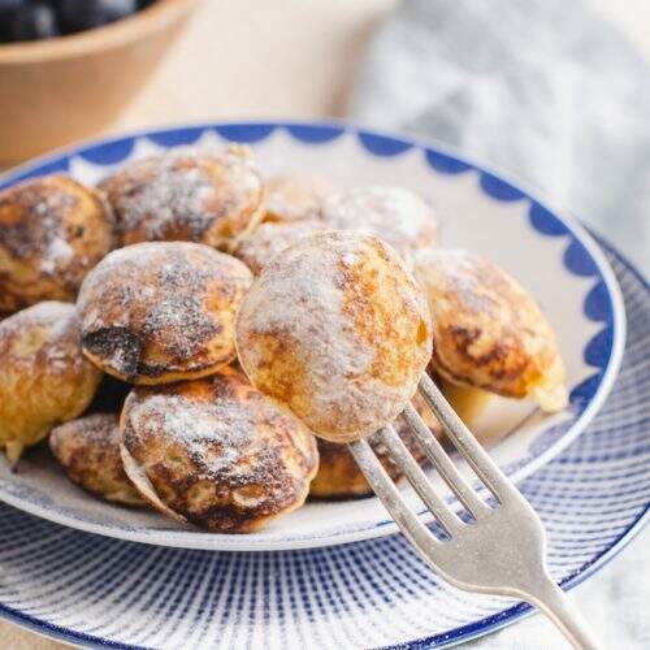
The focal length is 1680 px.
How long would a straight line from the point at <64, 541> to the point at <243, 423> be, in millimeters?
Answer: Around 64 millimeters.
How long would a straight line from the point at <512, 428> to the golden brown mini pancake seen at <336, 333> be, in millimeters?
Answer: Around 93 millimeters.
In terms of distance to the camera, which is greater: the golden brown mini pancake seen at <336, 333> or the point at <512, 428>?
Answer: The point at <512, 428>.
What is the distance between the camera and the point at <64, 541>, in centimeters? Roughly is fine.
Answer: Around 42 centimeters.
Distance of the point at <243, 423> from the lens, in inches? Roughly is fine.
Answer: Around 15 inches.
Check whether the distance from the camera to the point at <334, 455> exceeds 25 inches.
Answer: No.
